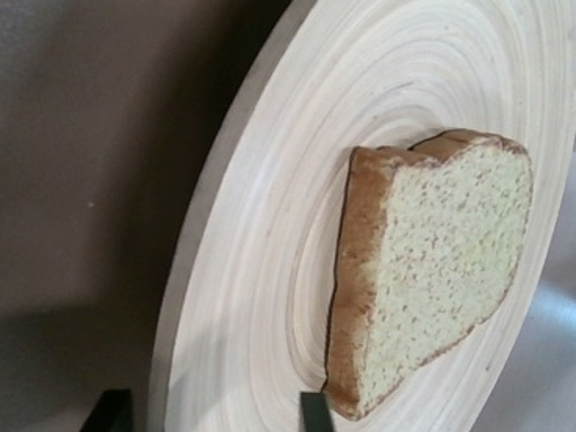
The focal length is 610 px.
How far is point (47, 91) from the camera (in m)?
0.15
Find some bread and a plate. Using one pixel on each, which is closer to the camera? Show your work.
Bread: pixel (428, 266), depth ~ 27.1 cm
Plate: pixel (263, 306), depth ~ 21.0 cm
Depths: 21.0 < 27.1
Closer to the camera: plate
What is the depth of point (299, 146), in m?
0.19
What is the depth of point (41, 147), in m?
0.15
